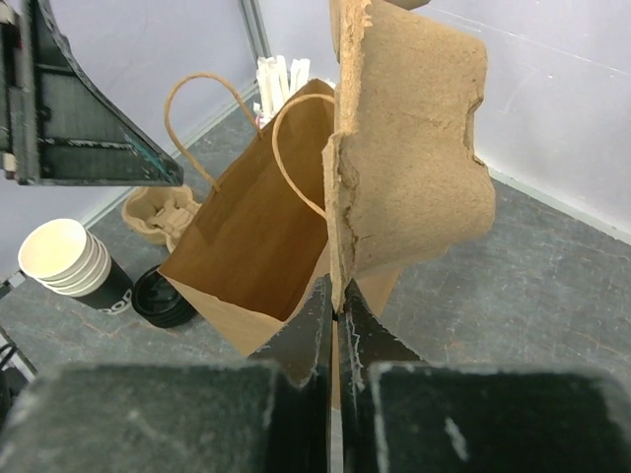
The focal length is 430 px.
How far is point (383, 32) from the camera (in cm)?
10.3
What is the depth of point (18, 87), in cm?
22.1
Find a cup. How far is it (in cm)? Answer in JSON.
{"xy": [65, 260], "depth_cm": 53.2}
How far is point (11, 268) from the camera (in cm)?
76.1
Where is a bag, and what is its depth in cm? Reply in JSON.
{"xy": [245, 263], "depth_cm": 42.7}
